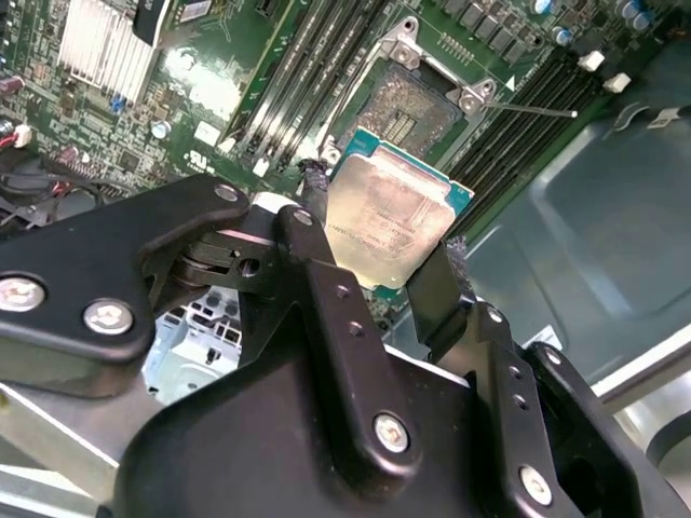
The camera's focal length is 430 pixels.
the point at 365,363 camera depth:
7.2 cm
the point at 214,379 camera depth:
26.7 cm
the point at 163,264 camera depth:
8.6 cm
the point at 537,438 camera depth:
7.7 cm
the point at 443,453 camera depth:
7.2 cm
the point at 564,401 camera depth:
10.1 cm
